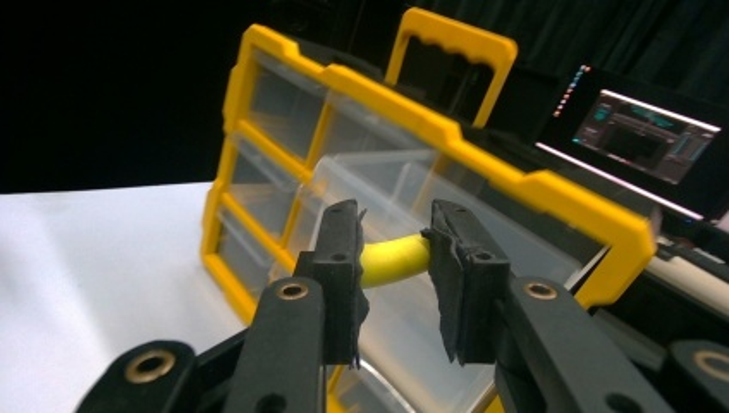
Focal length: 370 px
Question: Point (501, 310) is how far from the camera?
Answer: I'd estimate 7.2 cm.

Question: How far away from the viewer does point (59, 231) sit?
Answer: 46.3 cm from the camera.

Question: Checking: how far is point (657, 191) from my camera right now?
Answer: Depth: 128.9 cm.

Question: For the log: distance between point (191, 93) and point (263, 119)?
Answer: 84.1 cm or so.

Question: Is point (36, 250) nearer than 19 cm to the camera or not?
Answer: No.

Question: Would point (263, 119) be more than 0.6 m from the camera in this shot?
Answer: No.

